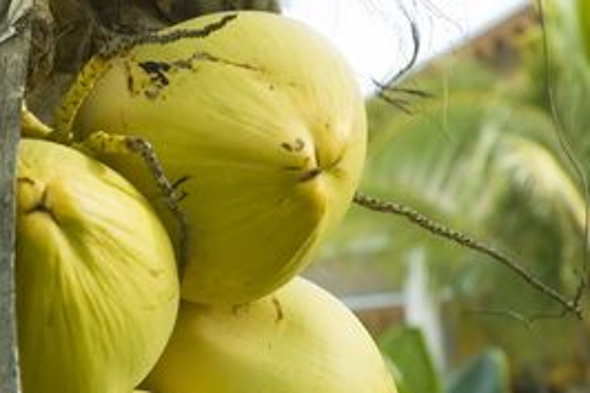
In this photo, of the thorny stem at column 469, row 245 and the yellow coconut at column 85, row 289, the more distant one is the thorny stem.
The distance separating the yellow coconut at column 85, row 289 and the thorny stem at column 469, row 245 is roughly 0.44 m.
